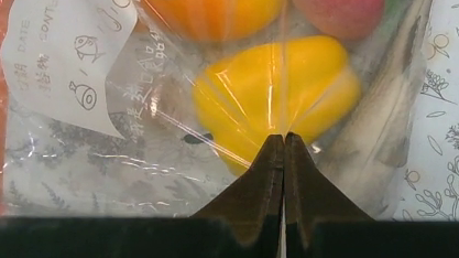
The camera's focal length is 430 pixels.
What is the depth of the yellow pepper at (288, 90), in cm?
22.2
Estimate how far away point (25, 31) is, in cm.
15.9
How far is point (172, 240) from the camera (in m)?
0.033
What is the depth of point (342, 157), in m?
0.231
